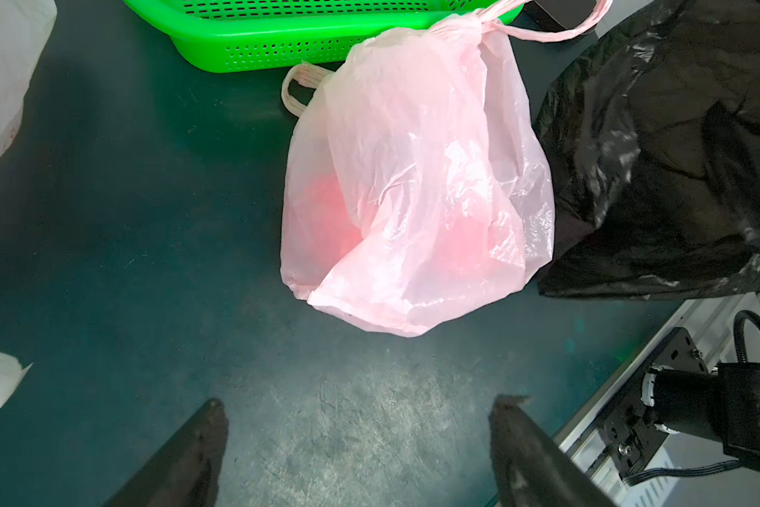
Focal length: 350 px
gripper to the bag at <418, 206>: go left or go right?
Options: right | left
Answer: right
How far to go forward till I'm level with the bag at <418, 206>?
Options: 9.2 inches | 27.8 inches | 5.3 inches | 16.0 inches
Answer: 5.3 inches
